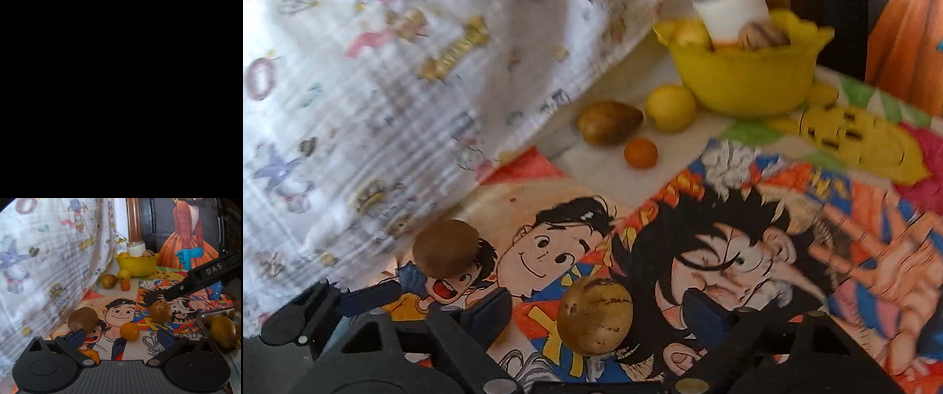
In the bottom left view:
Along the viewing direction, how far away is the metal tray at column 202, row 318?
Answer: Roughly 8.3 inches from the viewpoint.
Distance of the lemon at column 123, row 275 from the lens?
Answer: Depth: 16.4 inches.
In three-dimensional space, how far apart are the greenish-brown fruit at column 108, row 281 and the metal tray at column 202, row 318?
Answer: It's about 12.2 inches.
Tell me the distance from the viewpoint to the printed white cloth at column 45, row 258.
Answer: The camera is 4.9 inches from the printed white cloth at column 45, row 258.
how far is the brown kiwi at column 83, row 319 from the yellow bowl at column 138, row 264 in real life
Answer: Approximately 12.8 inches.
